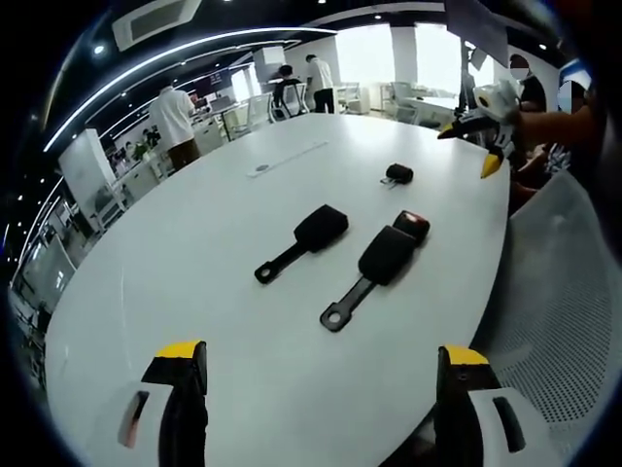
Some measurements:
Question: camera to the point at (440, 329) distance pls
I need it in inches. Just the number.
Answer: 7.7

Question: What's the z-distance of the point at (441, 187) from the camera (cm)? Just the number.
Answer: 37.3

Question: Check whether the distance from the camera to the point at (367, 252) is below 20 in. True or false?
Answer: True.

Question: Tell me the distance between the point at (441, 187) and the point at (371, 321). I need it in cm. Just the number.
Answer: 33.5

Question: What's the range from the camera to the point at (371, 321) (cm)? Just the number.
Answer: 21.9

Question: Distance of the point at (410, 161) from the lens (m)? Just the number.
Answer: 0.463

